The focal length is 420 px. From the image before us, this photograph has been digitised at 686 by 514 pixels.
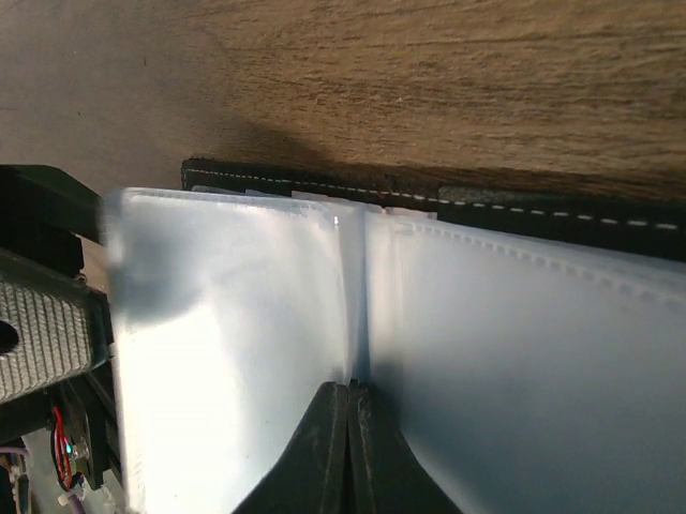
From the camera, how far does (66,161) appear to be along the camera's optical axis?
242 mm

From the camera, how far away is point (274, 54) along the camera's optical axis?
0.10 metres

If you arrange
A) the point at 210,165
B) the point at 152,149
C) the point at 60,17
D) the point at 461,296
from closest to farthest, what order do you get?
the point at 461,296 → the point at 210,165 → the point at 152,149 → the point at 60,17

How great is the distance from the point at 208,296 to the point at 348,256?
4.6 cm

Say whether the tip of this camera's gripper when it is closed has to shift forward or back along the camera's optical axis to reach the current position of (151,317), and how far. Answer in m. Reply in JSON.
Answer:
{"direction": "forward", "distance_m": 0.026}

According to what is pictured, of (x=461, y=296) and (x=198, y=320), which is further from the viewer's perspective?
(x=198, y=320)

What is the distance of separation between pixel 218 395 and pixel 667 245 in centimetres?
11.3

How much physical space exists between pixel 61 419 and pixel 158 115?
0.28m

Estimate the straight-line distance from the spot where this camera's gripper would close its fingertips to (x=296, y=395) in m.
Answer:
0.02

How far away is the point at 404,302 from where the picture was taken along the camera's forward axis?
0.09 m

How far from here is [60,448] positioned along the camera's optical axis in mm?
321

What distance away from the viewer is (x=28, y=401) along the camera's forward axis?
30.4cm

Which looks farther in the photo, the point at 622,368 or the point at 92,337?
the point at 92,337

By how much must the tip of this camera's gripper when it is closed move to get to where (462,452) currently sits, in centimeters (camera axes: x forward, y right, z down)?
(-1.3, 2.2, 0.4)

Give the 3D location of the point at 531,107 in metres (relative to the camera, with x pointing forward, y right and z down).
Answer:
(0.064, 0.029, -0.023)

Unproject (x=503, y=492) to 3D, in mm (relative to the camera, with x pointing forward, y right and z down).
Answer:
(78, 31, 44)

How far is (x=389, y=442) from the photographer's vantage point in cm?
6.4

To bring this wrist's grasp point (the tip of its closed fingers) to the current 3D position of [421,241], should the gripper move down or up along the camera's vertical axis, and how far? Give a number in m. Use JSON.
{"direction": "up", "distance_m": 0.037}

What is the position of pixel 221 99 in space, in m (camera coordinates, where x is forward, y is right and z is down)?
(0.122, -0.035, -0.046)

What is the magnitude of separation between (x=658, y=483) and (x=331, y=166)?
80 mm

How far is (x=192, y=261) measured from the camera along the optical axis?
0.11 metres

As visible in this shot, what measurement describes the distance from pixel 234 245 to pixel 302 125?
3.5 centimetres

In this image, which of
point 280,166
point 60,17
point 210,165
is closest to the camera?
point 280,166

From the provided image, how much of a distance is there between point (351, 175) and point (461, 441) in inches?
2.33

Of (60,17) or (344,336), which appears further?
(60,17)

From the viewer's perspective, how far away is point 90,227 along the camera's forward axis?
0.399ft

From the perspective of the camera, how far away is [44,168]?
5.41 inches
